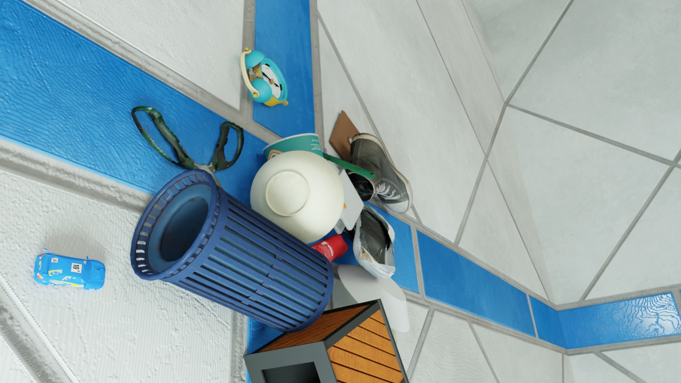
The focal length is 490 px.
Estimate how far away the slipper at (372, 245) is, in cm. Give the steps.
Opposite edges: (370, 207), (372, 275)
Actual span across the view ≈ 13.5 cm
Span in the image = √((372 − 370)² + (275 − 207)²) = 68 px
Depth = focal length × actual span ÷ span in the image = 490 × 13.5 ÷ 68 = 97.3 cm
